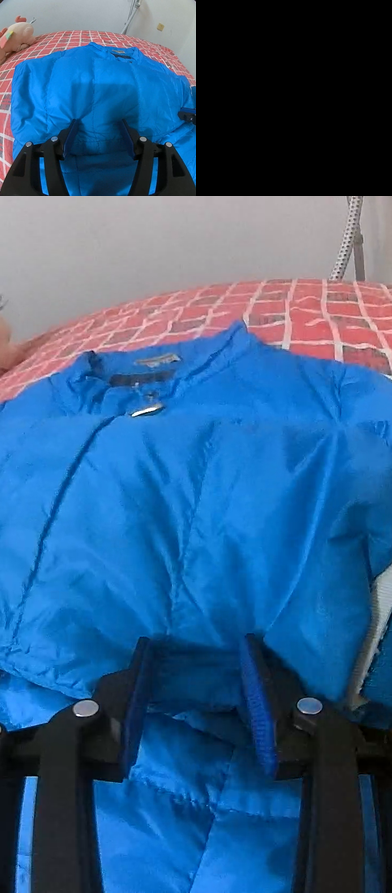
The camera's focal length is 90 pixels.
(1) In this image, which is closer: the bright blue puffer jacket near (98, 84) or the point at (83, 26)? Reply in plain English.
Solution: I'd say the bright blue puffer jacket near (98, 84).
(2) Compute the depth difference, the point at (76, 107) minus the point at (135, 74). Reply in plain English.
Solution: About -3.2cm.
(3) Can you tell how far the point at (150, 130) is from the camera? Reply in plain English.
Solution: About 11.7cm from the camera.
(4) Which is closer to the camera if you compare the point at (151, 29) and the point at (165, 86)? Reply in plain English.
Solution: The point at (165, 86) is closer to the camera.
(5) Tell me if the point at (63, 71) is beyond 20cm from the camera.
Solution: No.
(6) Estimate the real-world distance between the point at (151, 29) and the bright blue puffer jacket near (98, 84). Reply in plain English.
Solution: Estimated: 111.8cm.
